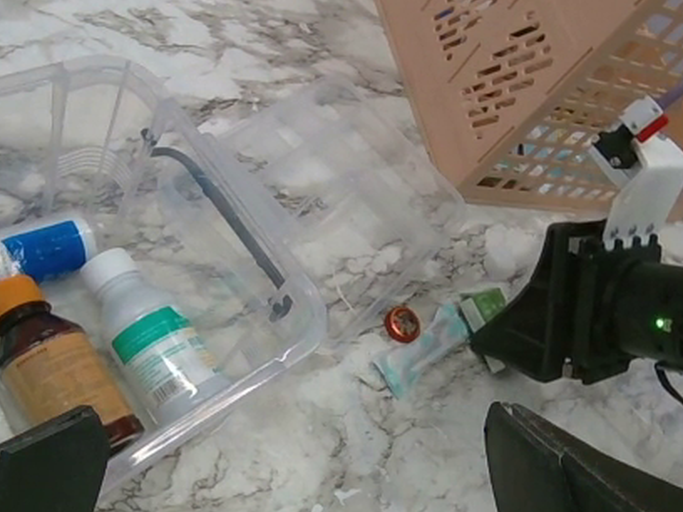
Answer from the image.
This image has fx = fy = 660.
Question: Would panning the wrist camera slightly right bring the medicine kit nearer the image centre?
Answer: No.

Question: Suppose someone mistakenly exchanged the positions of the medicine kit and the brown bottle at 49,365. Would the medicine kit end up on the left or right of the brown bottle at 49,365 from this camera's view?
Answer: Left.

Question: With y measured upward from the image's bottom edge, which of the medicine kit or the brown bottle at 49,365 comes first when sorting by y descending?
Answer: The medicine kit.

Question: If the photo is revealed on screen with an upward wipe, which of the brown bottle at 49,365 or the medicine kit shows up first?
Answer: The brown bottle.

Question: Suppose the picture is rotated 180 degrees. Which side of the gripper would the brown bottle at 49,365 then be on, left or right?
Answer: Right.

